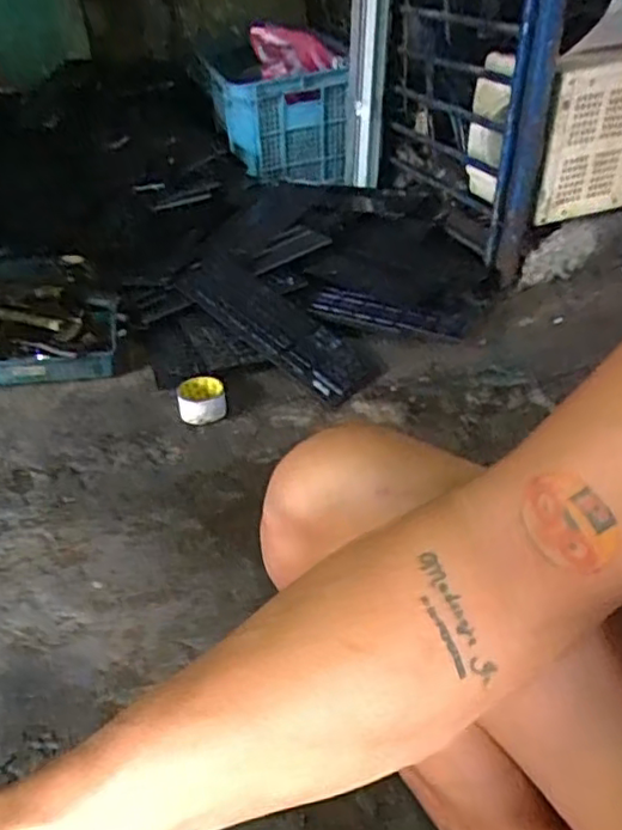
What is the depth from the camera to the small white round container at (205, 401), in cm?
126.8
